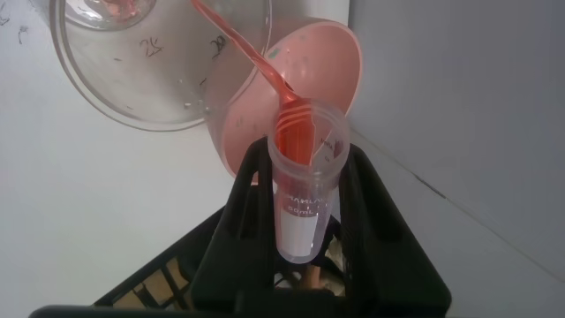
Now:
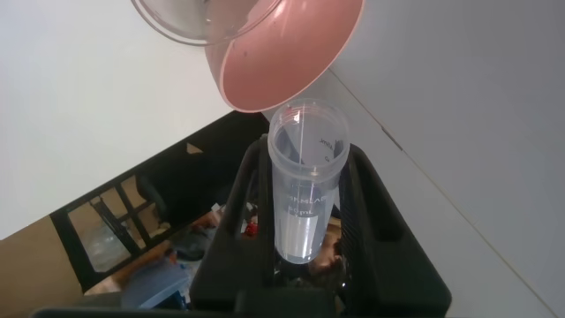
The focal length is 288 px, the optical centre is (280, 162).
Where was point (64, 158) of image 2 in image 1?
[89, 250]
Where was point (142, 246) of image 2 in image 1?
out of view
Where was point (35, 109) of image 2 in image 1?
[57, 206]
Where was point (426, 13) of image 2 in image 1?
[430, 52]
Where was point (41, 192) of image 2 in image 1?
[69, 287]
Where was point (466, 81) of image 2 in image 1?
[494, 110]
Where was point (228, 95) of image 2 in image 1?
[237, 166]
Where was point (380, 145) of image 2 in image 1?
[417, 193]
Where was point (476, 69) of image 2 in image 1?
[501, 95]
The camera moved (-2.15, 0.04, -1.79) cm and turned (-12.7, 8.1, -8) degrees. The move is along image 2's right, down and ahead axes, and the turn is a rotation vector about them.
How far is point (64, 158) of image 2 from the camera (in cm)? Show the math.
In image 1: (89, 250)
Lens distortion: small
Without the rotation = (89, 250) rotated by (12.7, -8.1, 8) degrees = (25, 158)
Parallax in x = 25 - 64 = -39 px
Pixels from centre = 25 - 280 = -255 px
Depth = (focal length * move right - pixels from centre * move ahead) / parallax = (288 * (-2.15) - (-255) * (-1.79)) / (-39) = (-619.2 - 456.45) / (-39) = -1075.65 / (-39) = 27.6 cm
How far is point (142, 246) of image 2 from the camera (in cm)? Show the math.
In image 1: out of view, so can't triangulate
Depth ~ 83.0 cm
